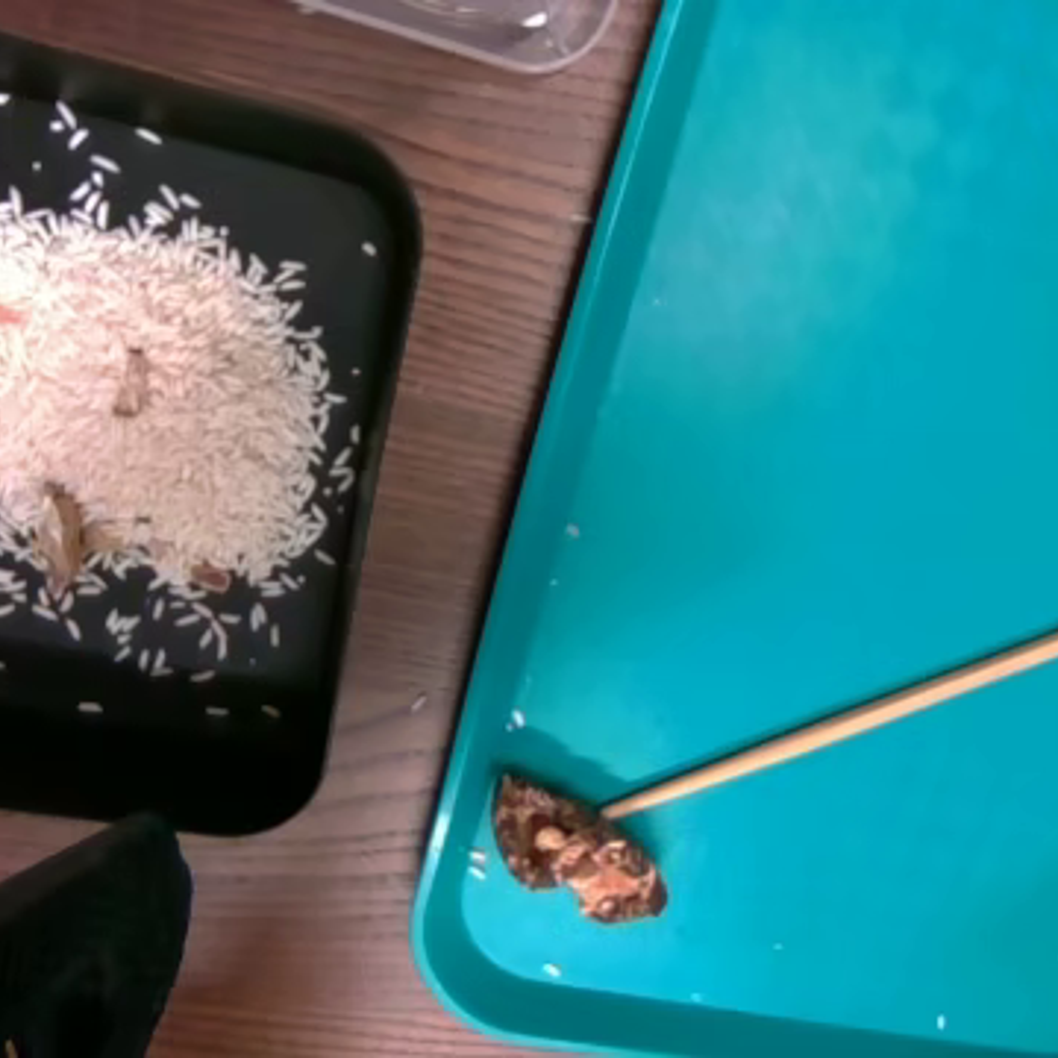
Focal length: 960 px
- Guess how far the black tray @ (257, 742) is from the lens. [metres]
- 0.288 m or so.
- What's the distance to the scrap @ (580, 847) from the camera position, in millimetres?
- It's about 296 mm away.
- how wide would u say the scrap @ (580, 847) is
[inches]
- I'd say 1.0 in.
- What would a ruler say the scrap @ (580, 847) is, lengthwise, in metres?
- I'd say 0.063 m.
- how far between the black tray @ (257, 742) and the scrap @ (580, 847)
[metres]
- Close to 0.104 m.
